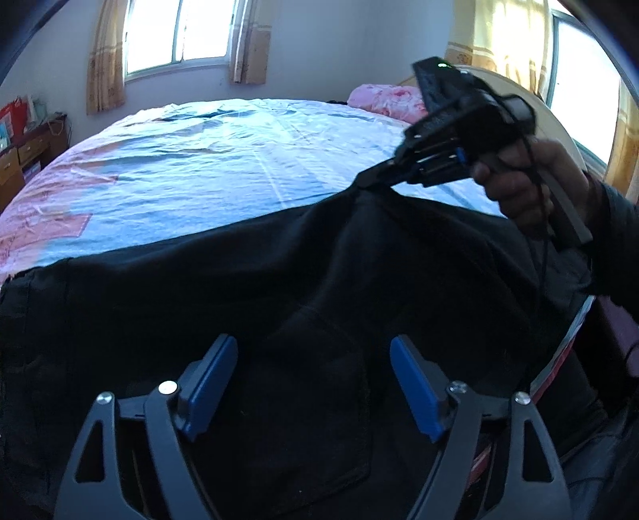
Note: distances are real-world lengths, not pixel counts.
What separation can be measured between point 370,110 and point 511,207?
4.328 ft

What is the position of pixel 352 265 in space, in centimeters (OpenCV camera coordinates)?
(2.4, -0.5, 14.7)

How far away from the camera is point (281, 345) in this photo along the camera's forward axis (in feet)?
0.374

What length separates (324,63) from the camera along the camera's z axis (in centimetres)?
166.6

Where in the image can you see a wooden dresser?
(24, 156)

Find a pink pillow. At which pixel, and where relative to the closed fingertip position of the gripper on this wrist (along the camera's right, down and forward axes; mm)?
(383, 98), offset (404, -1017, 946)

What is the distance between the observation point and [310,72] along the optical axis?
5.580 feet

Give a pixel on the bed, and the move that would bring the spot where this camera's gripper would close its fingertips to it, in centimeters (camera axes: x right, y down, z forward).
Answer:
(224, 152), offset (-13.5, -22.0, 19.5)

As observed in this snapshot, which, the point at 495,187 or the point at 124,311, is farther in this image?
the point at 495,187

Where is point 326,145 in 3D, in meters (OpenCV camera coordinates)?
(0.025, -0.236, 0.409)

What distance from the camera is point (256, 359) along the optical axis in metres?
0.109

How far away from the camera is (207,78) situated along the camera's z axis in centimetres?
141.7

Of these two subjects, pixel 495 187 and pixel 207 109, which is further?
pixel 207 109

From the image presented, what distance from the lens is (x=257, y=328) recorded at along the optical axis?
118 millimetres

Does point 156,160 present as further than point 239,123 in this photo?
No

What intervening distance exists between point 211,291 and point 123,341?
2.28 inches

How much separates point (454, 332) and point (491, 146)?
0.467ft

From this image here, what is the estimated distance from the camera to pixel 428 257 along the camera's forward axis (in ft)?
0.541

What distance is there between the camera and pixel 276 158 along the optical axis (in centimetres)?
32.2

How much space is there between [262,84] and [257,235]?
7.392ft
